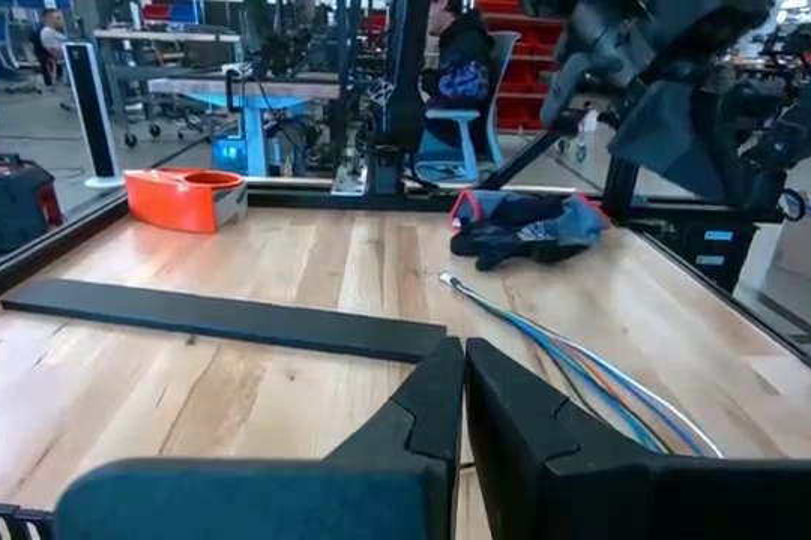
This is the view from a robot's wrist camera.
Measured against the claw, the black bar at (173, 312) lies left.
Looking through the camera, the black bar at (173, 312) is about 0.438 meters away.
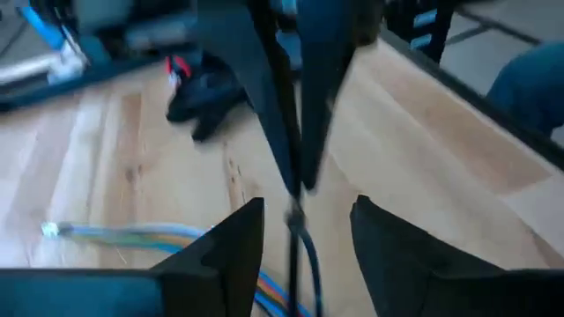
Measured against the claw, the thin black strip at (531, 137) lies right.
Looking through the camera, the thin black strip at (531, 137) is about 0.226 meters away.
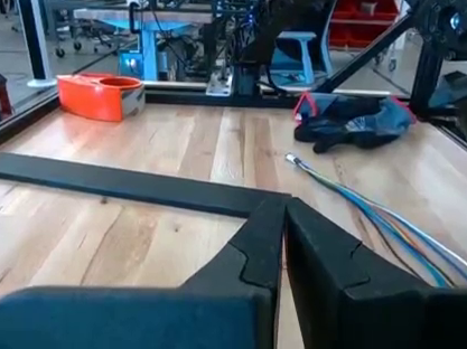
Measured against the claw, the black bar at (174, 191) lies left.
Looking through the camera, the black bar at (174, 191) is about 0.431 meters away.
